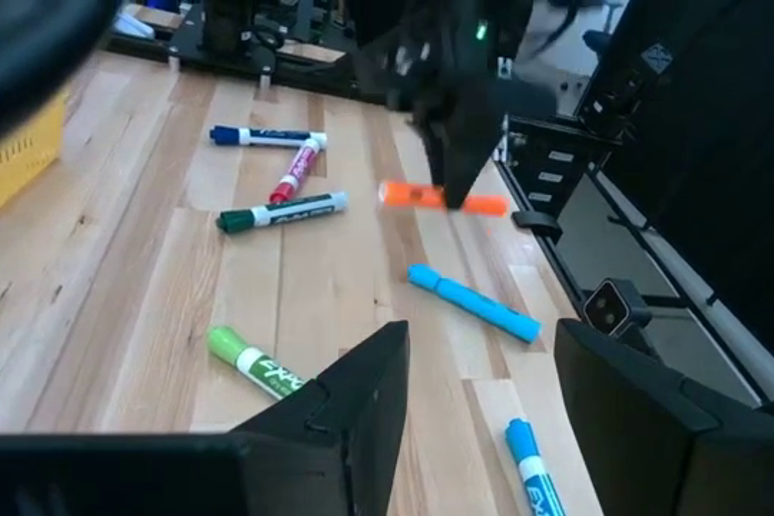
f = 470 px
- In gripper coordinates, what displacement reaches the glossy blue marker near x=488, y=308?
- Right 26mm, down 116mm, forward 260mm.
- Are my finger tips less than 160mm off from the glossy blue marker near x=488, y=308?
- Nope.
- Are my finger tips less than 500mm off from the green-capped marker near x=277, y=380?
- Yep.
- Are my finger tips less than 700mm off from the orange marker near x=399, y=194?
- Yep.
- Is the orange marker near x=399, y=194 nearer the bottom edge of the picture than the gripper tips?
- Nope.
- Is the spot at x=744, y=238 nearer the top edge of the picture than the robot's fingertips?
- Yep.
